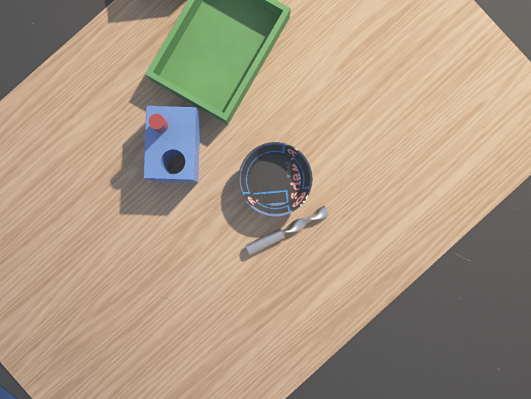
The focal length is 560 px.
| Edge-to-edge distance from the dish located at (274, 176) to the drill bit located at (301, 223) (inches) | 0.6 |
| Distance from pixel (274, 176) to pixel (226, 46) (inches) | 5.9 |
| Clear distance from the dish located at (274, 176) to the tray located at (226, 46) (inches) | 1.6 |
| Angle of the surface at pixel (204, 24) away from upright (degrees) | 90 |
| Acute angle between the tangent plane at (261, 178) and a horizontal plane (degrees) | 0 |
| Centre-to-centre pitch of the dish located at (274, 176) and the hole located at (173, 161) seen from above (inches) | 4.1 |
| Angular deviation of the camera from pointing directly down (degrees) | 2 |
